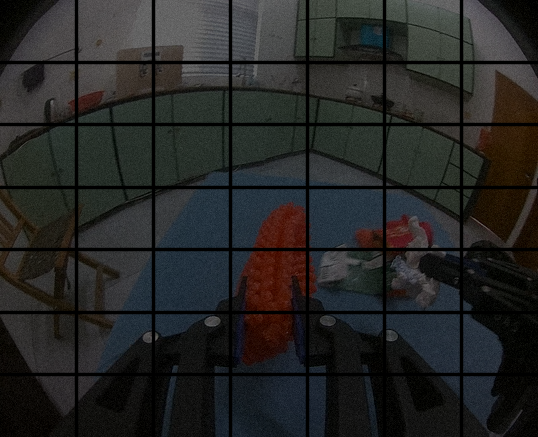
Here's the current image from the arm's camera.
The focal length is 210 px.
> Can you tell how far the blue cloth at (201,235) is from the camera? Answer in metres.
~0.30 m
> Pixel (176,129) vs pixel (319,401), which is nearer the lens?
Pixel (319,401)
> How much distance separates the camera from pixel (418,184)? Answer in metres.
~1.70 m
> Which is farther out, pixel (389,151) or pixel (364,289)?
Pixel (389,151)
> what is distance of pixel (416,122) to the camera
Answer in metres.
~1.45 m
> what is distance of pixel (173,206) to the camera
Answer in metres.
~1.27 m
